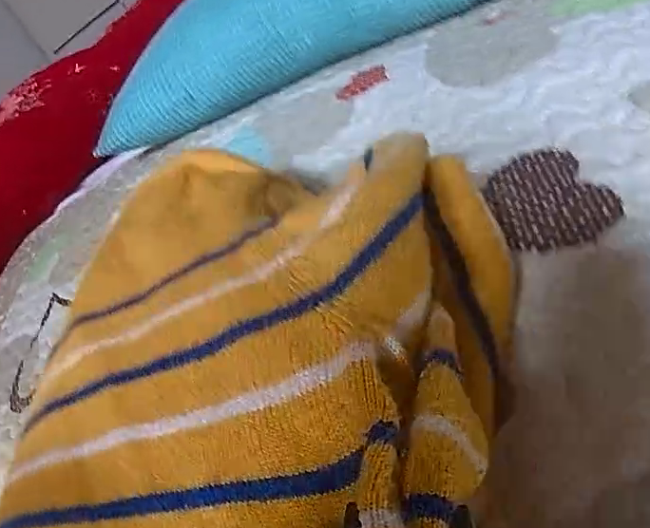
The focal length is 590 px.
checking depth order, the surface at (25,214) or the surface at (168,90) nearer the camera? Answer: the surface at (168,90)
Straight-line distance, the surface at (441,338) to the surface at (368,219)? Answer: approximately 4.4 centimeters
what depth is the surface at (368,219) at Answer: approximately 16.9 centimeters
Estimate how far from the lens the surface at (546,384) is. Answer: approximately 17.1 centimeters
